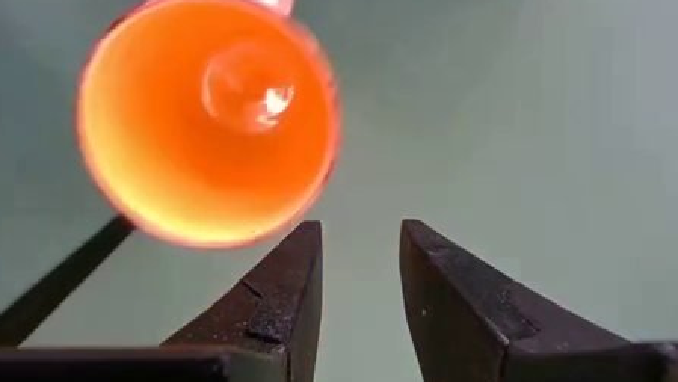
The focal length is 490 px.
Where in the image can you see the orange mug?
[207,117]

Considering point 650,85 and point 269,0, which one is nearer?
point 269,0

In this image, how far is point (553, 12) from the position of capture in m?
0.247

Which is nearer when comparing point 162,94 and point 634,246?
point 162,94

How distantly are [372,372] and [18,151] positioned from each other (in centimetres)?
24.7

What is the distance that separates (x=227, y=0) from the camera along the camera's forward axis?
0.480 feet

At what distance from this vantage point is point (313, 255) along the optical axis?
0.087m

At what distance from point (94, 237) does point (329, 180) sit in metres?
0.144

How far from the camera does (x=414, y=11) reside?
0.808 ft

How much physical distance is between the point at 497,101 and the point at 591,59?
0.052 metres

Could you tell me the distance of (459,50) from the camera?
252 millimetres

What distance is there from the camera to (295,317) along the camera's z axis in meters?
0.066

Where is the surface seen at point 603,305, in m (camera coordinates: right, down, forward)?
(0.158, 0.068, 0.300)

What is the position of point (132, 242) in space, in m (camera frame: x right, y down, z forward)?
(-0.122, 0.030, 0.286)

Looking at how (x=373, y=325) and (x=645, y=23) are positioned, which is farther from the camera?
(x=373, y=325)

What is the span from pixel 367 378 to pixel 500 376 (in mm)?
269

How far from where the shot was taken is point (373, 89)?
0.849 feet

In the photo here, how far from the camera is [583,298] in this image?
0.299 metres
